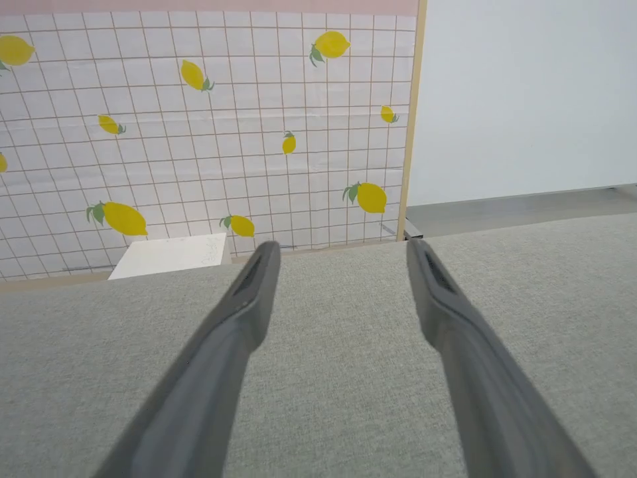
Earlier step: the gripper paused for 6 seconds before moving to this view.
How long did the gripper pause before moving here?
It paused for 6 seconds.
Which one is closer to the lens, the white board at [545, 99] or the lemon-patterned wall at [160, 132], in this image?
The lemon-patterned wall
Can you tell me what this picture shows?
Two dark gripper fingers reach out over a plain grey surface, with a flat white object near the far edge and a grid-lined, fruit-patterned backdrop behind it.
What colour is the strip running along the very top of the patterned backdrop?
The strip is pink.
